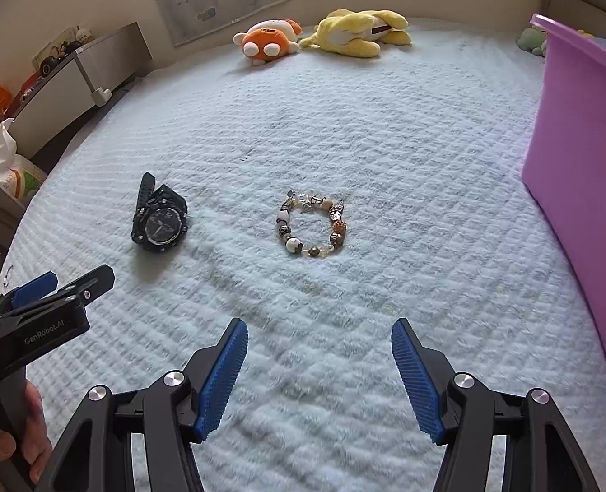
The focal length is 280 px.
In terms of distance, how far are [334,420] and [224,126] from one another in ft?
1.287

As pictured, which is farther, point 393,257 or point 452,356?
point 393,257

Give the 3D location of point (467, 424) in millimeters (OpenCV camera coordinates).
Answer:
(43, 47, 53)

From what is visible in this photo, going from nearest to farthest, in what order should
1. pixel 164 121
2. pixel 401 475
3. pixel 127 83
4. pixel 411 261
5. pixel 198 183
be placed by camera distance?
1. pixel 401 475
2. pixel 411 261
3. pixel 198 183
4. pixel 164 121
5. pixel 127 83

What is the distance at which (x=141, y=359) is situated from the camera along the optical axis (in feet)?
0.630

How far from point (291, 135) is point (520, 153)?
29.3 centimetres

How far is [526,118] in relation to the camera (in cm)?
29.7

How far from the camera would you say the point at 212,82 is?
1.737 feet

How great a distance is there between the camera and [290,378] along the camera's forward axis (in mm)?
165

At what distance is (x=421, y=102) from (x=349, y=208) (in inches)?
9.31

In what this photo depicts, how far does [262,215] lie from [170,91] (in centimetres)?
58.3

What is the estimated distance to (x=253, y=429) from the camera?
14.8cm

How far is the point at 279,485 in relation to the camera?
12.4 centimetres

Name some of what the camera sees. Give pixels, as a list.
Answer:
- beaded bracelet [311, 224]

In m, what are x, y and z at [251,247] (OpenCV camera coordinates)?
(-0.044, 0.001, 0.235)

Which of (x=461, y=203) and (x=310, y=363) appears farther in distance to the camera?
(x=461, y=203)

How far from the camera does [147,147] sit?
405 mm

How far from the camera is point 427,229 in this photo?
0.214 metres
